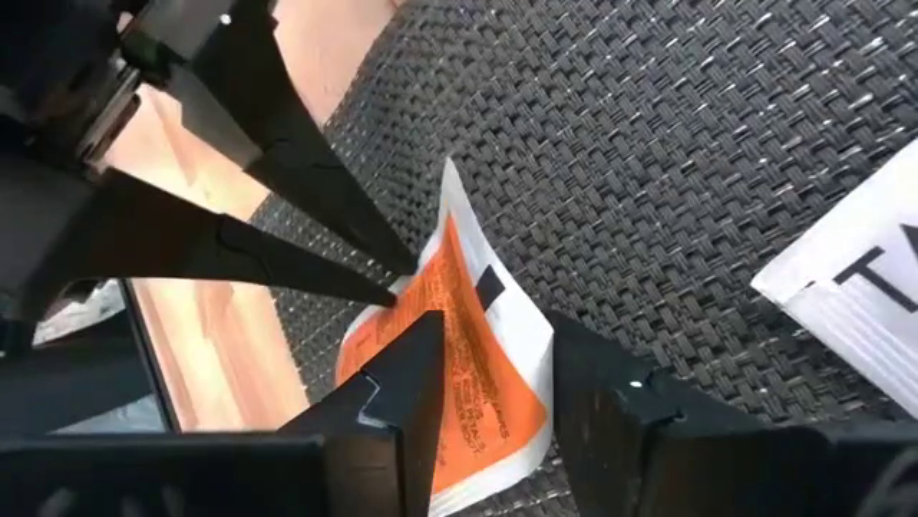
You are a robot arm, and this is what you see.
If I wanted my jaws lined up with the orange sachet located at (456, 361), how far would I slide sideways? The sideways correction needed to align the end effector with the orange sachet located at (456, 361) is 1 cm to the left.
